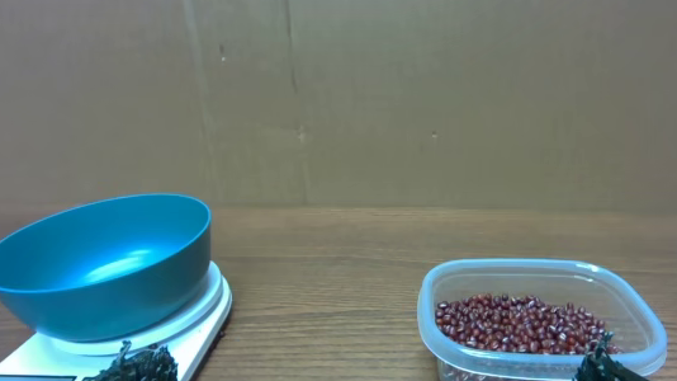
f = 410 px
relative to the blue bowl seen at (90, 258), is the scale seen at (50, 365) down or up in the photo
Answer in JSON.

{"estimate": "down"}

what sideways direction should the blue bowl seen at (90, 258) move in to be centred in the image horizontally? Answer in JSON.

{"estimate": "right"}

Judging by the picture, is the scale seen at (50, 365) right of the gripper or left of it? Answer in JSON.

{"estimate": "left"}

